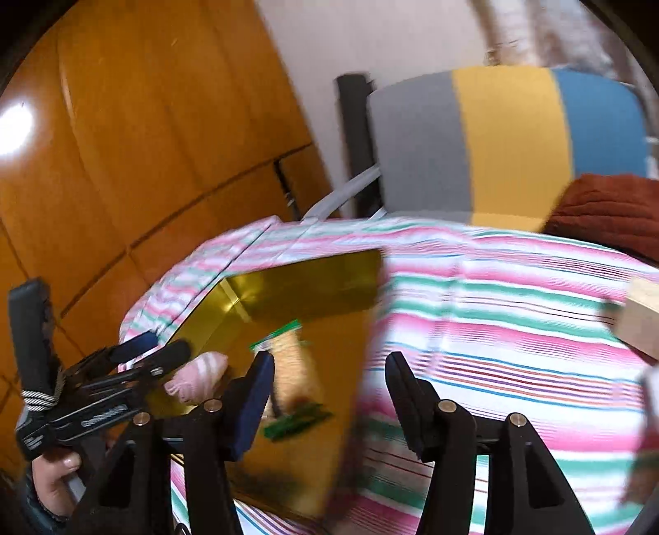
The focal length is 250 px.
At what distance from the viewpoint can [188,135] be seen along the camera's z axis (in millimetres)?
742

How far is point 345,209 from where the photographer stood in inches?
50.79

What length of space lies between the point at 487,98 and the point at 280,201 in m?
1.004

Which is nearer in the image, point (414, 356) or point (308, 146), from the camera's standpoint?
point (414, 356)

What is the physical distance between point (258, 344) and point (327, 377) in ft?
0.266

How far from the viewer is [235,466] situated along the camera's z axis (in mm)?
178

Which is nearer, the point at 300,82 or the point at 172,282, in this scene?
the point at 172,282

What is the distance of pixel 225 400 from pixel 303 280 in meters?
0.271

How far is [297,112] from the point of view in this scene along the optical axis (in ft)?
3.751

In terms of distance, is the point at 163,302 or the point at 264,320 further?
the point at 163,302

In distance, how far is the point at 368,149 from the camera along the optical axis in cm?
96.9

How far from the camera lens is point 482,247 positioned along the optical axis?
11.65 inches

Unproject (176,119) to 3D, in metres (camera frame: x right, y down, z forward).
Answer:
(-0.584, -0.653, 0.683)

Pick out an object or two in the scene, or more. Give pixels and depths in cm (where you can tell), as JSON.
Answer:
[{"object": "pale wooden block", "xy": [643, 321]}, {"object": "gold tray", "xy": [312, 284], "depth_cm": 34.4}, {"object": "rolled pink sock", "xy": [198, 378], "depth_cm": 23.2}, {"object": "striped cloth", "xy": [514, 338], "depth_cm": 18.4}]

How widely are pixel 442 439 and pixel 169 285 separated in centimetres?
65.8

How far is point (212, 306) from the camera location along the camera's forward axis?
1.205 ft

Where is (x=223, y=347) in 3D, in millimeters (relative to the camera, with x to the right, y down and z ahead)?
(-147, 83, 326)

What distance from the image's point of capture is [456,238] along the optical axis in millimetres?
324
